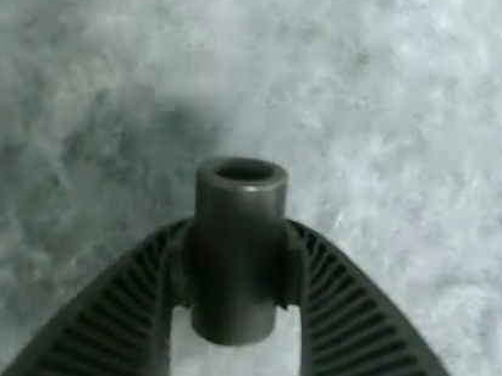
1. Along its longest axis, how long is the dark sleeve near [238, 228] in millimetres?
approx. 39 millimeters
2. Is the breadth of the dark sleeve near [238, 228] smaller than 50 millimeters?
yes
